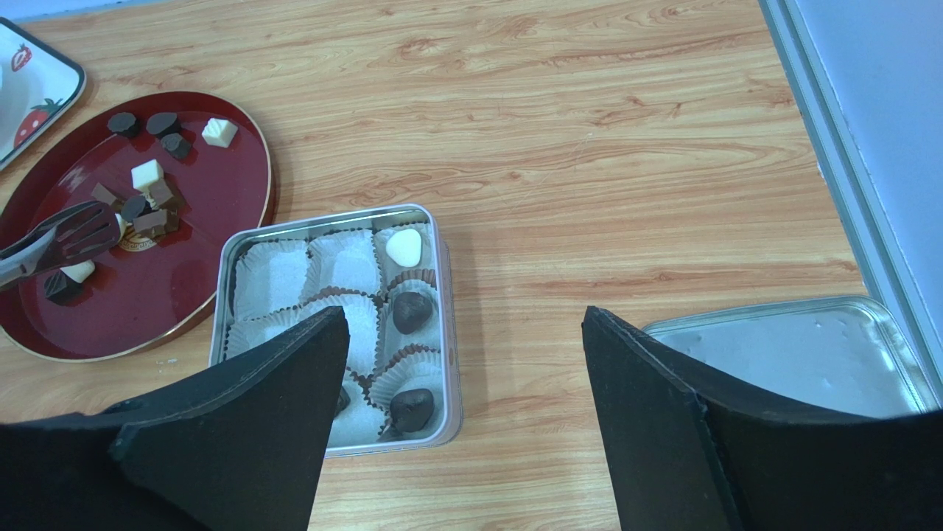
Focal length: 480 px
**Question:** How far must the jaws travel forward to reach the level of the square grey tin at pixel (820, 349) in centimeters? Use a full sentence.
**Answer:** The remaining forward travel before the fingers are even with the square grey tin at pixel (820, 349) is 9.1 centimetres.

**Question:** How far must the jaws travel forward to reach the level of the chocolate at pixel (410, 303) in centimeters? Use a full sentence.
**Answer:** The remaining forward travel before the fingers are even with the chocolate at pixel (410, 303) is 13.7 centimetres.

**Question:** How far must the jaws travel forward to reach the level of the red plate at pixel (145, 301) in centimeters? Use a full sentence.
**Answer:** The remaining forward travel before the fingers are even with the red plate is 17.6 centimetres.

**Question:** How far must the jaws travel forward to reach the level of the white heart in centimeters? Use a full sentence.
**Answer:** The remaining forward travel before the fingers are even with the white heart is 18.8 centimetres.

**Question:** What left-right shift would put the TCP in line with the white heart in centimeters? Use a full sentence.
**Answer:** Lining my fingers up with the white heart takes a sideways move of 5.2 centimetres to the left.

**Question:** How far must I translate sideways so my jaws align with the square grey tin at pixel (820, 349) in centimeters? Use a full sentence.
**Answer:** The lateral move that lines the hand up with the square grey tin at pixel (820, 349) is 26.3 centimetres to the right.

**Question:** how much left or right till im lined up with the red plate
Give it in centimeters. Use a full sentence.
**Answer:** The side-to-side move that centers the gripper on the red plate is 30.5 centimetres to the left.

**Question:** what sideways move puts the gripper in line with the chocolate at pixel (410, 303) in centimeters? Use a full sentence.
**Answer:** The lateral move that lines the hand up with the chocolate at pixel (410, 303) is 4.4 centimetres to the left.

